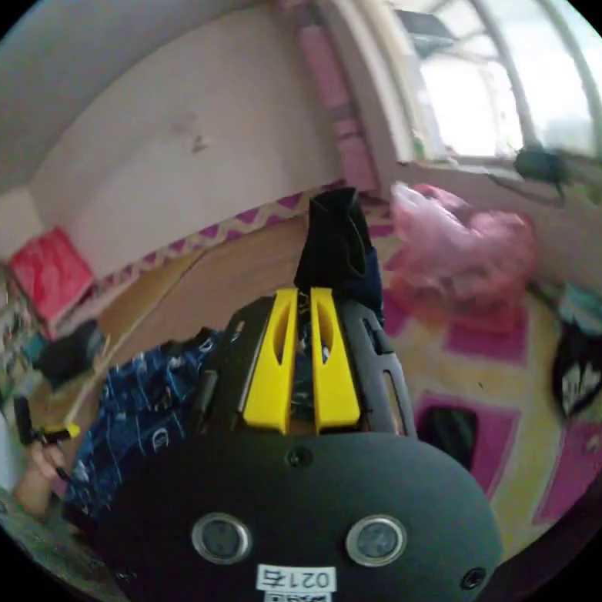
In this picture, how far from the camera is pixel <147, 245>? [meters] 2.341
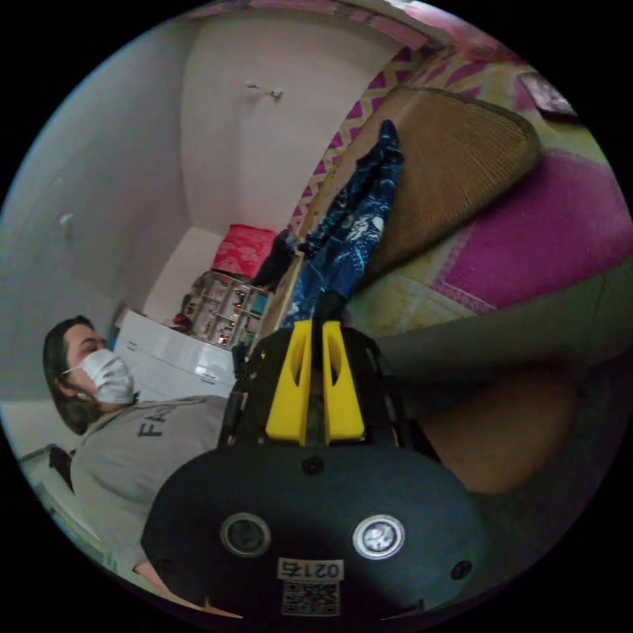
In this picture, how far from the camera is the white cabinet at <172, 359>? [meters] 2.660
